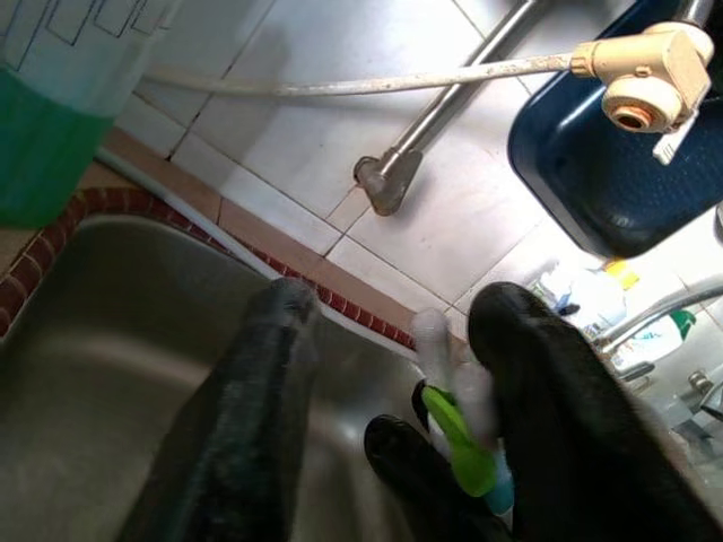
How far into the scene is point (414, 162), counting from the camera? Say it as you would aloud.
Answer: sixteen inches
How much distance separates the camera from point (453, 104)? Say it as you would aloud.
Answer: seventeen inches
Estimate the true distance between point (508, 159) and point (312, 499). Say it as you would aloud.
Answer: seventeen inches
